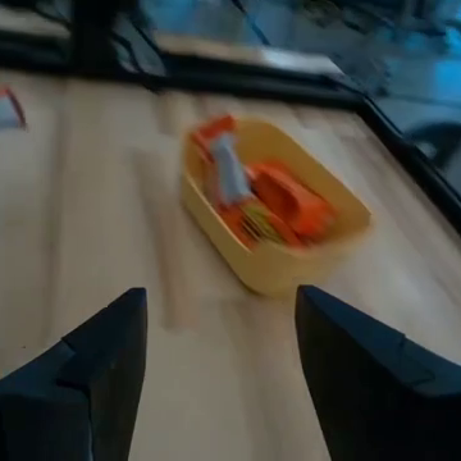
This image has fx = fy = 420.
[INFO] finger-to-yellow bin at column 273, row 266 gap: 0.184 meters
